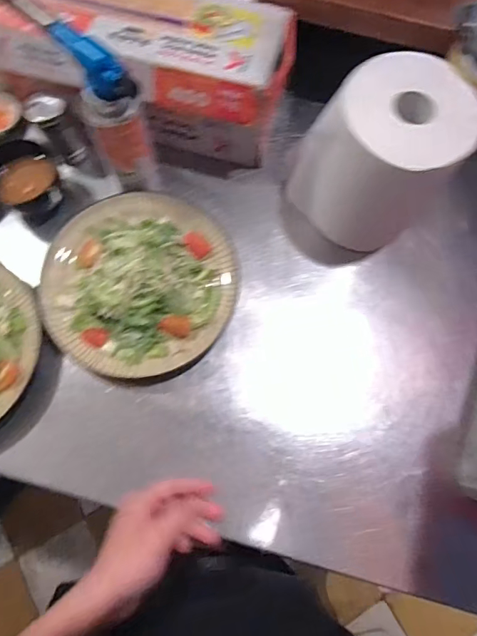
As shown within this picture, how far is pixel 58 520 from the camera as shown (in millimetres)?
1241

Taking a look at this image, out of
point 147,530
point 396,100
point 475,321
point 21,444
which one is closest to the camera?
point 147,530

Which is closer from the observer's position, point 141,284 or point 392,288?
point 141,284

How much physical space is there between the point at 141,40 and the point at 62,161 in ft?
0.62

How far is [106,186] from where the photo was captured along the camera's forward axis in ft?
2.10

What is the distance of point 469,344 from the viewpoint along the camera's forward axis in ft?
1.92

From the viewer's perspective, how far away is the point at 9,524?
4.029ft

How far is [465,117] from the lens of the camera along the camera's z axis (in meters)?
0.44

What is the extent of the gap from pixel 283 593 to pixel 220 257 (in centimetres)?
37.3

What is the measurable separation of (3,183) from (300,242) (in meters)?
0.40

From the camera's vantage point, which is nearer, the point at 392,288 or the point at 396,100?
the point at 396,100

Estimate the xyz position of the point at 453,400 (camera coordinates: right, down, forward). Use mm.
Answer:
(267, 101, 559)

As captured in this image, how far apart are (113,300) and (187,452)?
0.20 metres

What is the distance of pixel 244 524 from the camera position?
0.53m

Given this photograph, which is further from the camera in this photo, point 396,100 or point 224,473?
point 224,473

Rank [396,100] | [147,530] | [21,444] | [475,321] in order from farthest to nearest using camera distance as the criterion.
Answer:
[475,321] → [21,444] → [396,100] → [147,530]

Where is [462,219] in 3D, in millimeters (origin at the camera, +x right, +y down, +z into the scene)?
(323, -143, 638)

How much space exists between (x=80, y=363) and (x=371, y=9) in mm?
535

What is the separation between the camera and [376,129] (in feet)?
1.46

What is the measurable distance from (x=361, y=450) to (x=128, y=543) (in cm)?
29.8

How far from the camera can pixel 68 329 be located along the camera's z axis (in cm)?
55.0

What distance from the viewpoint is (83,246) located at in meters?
0.57

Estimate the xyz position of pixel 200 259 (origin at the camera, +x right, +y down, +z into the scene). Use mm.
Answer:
(-49, -77, 583)
